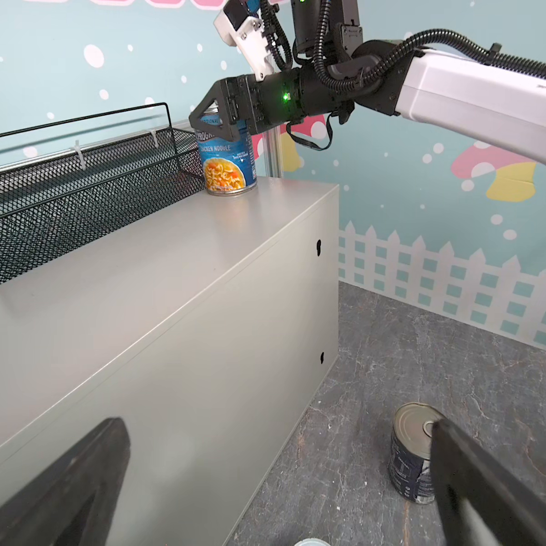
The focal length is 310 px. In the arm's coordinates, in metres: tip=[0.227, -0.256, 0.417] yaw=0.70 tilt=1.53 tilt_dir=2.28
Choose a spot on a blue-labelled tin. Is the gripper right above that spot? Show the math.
Blue-labelled tin: at (228, 158)
Where the gripper would land: (290, 535)
Error right in the picture ≈ -0.063 m
Error up in the picture ≈ 0.405 m
Picture right, in the arm's axes = (cos(yaw), sin(yaw)) = (cos(0.70), sin(0.70)) = (0.765, 0.644)
Picture up, in the arm's axes = (-sin(yaw), cos(yaw)) = (-0.644, 0.765)
Move = error right × picture right + error up × picture up = -0.063 × (0.765, 0.644) + 0.405 × (-0.644, 0.765) = (-0.309, 0.269) m
Goal = tip + move = (0.227, -0.256) + (-0.309, 0.269) = (-0.082, 0.013) m
Length of the move = √((-0.309)² + 0.269²) = 0.410 m
Lined up (within 0.02 m)? 0.410 ≥ 0.02, so no
